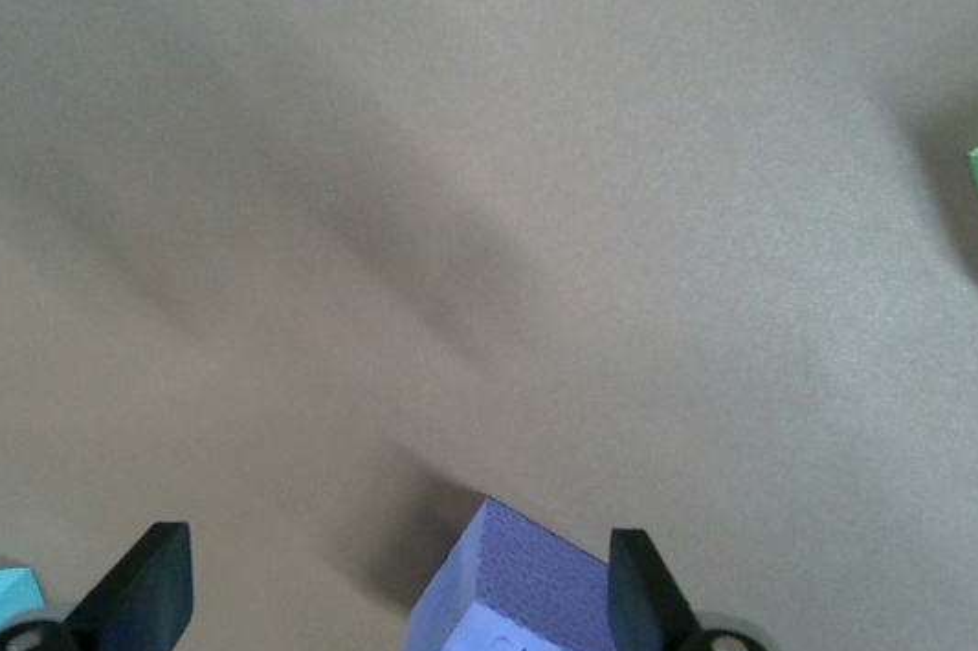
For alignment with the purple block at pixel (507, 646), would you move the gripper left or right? right
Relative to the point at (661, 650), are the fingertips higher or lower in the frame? higher
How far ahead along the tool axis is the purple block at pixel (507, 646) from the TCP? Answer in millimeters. 42 millimeters
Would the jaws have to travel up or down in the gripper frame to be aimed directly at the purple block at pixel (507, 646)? down
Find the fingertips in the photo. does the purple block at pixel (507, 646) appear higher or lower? lower
